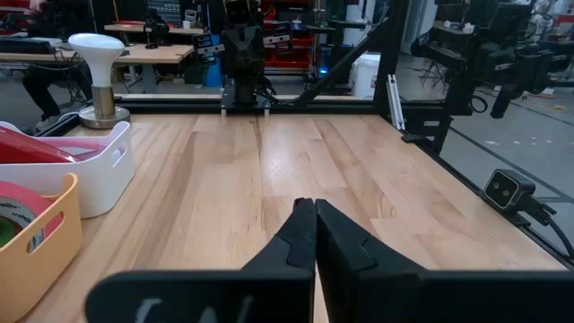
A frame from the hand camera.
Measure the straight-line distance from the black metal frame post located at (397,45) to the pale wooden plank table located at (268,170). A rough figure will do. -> approx 49 cm
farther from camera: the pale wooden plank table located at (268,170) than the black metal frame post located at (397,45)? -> Nope
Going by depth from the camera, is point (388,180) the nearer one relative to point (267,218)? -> Nope
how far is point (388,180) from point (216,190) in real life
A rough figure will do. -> Roughly 27 cm in a straight line.
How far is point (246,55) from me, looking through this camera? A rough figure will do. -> It's 49 cm away.
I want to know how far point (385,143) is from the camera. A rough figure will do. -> 62 cm from the camera.
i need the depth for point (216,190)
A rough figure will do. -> 42 cm from the camera.
